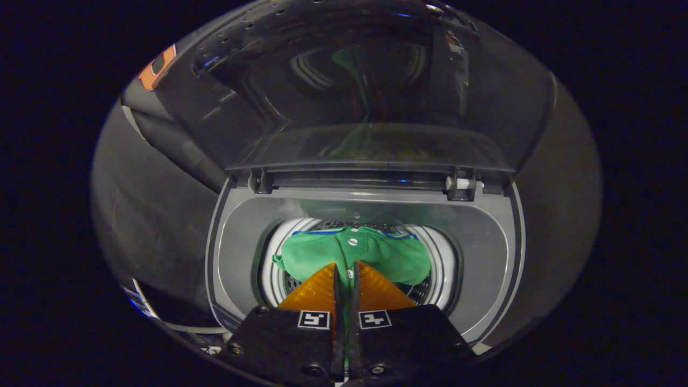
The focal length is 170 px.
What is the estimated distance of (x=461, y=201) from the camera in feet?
0.478

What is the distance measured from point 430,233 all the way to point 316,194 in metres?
0.151

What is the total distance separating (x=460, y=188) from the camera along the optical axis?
144 mm

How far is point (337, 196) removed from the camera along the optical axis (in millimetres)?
174

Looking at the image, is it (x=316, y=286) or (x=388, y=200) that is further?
(x=388, y=200)

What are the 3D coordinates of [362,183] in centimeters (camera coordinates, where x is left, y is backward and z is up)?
(-1.4, -17.7, 1.5)

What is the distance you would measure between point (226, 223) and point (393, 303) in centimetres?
20.9

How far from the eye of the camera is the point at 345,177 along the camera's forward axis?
0.181m

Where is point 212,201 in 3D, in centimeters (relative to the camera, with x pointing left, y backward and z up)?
(72.3, -70.3, -3.6)

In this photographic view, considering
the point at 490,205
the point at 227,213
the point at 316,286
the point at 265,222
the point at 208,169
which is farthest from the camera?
the point at 208,169

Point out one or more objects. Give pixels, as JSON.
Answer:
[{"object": "drum", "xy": [441, 263]}, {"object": "green shirt", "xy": [371, 255]}, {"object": "washer", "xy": [231, 252]}]

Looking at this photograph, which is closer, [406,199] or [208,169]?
[406,199]

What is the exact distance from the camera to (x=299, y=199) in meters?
0.184

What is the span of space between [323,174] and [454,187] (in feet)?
0.445

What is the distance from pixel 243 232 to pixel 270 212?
0.051 m

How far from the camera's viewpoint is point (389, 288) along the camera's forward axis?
0.099 metres

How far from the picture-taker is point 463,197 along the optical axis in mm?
147

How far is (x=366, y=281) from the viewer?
11.1 centimetres
